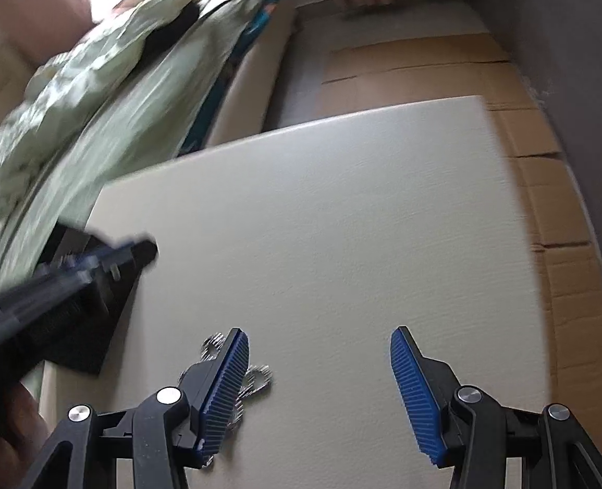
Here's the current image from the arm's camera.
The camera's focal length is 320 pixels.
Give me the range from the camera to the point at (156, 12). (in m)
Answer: Approximately 0.580 metres
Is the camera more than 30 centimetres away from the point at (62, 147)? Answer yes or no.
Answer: Yes
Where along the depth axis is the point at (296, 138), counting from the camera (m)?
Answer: Approximately 0.258 metres
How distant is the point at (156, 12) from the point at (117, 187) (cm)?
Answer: Approximately 56.8 centimetres
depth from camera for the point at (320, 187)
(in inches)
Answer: Approximately 8.7 inches
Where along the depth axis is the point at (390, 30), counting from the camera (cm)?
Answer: Approximately 110.5 centimetres
